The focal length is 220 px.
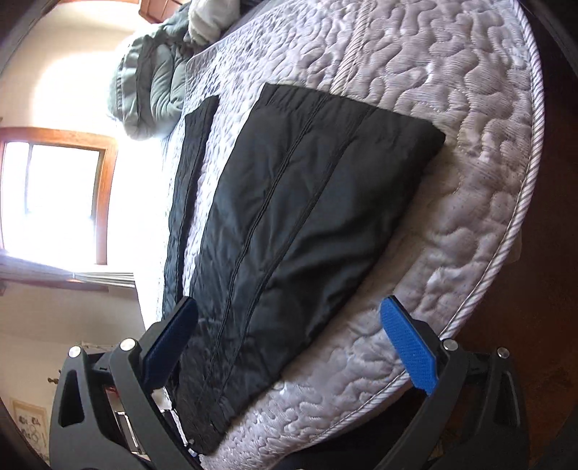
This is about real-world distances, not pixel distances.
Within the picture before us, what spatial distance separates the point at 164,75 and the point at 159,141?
0.576 m

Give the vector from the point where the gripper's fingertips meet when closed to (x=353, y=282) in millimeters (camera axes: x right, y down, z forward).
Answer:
(38, -8, 3)

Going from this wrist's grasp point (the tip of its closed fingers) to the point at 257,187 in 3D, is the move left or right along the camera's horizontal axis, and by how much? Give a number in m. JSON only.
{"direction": "left", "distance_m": 0.030}

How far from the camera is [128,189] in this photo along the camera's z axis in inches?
64.53

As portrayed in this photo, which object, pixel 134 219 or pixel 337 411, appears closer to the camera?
pixel 337 411

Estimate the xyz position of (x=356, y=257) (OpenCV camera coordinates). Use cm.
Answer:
(3.9, 1.3, 12.6)

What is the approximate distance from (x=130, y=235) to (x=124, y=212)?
24.6 centimetres

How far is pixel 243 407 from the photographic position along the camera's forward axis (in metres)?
0.228

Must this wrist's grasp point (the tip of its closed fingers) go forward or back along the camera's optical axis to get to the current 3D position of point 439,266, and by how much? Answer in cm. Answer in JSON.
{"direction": "back", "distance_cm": 2.9}

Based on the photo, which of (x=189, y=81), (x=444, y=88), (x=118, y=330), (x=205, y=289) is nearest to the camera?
(x=444, y=88)

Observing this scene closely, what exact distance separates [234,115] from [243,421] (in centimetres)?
43.6

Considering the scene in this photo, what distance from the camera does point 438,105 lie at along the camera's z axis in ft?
0.310

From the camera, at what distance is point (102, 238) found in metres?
1.630

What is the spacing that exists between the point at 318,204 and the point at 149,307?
1204 millimetres

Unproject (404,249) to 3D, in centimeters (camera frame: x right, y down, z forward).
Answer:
(6.6, 0.7, 11.5)

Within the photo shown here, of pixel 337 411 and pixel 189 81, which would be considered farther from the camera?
pixel 189 81

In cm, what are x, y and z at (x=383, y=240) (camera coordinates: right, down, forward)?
(5.2, 0.2, 11.6)

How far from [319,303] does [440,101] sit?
158 mm

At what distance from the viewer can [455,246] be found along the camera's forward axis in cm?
9.4

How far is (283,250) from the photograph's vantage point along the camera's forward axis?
162mm

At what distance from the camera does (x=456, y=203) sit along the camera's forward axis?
9.3 cm

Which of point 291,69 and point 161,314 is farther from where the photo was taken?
point 161,314

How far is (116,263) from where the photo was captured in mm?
1806

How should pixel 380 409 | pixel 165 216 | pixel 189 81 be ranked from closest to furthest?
1. pixel 380 409
2. pixel 189 81
3. pixel 165 216

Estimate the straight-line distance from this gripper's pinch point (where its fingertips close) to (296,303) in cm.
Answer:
2.9

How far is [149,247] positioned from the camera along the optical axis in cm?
100.3

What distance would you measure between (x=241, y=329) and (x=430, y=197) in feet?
0.660
